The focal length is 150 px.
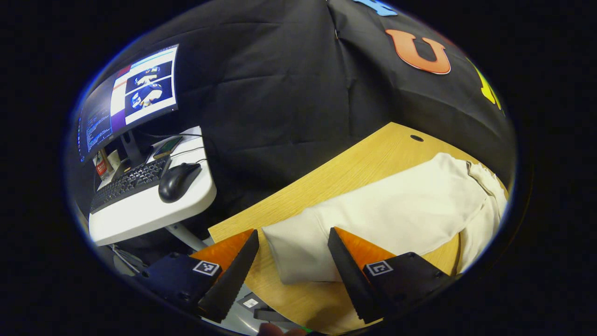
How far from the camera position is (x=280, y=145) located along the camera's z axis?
0.69m

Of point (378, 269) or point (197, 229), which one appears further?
point (197, 229)

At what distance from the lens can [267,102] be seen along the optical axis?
1.821 ft

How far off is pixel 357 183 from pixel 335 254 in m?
0.16

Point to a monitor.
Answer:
(130, 98)

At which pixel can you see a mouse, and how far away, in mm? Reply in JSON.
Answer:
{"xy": [177, 180], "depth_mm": 195}

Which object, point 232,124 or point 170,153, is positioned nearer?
point 170,153

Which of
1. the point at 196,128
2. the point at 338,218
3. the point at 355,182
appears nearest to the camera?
the point at 338,218

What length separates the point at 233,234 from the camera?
0.17 meters

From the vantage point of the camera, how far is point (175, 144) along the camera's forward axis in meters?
0.38

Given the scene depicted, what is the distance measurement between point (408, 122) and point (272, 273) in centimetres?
76.6

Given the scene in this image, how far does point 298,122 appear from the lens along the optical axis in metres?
0.64

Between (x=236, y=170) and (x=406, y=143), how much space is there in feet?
2.41

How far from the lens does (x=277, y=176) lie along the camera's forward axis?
79.2 cm

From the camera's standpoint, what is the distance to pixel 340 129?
70.0 centimetres

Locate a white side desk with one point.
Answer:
(140, 219)

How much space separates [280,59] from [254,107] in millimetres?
267

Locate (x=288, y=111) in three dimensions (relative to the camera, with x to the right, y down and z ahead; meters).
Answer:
(-0.034, -0.293, 0.597)

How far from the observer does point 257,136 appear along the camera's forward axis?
63.6cm

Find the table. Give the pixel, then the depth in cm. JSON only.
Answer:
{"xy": [355, 158], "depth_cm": 30.1}

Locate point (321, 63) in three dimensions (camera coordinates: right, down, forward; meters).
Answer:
(0.108, -0.531, 0.484)

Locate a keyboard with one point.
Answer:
(130,182)
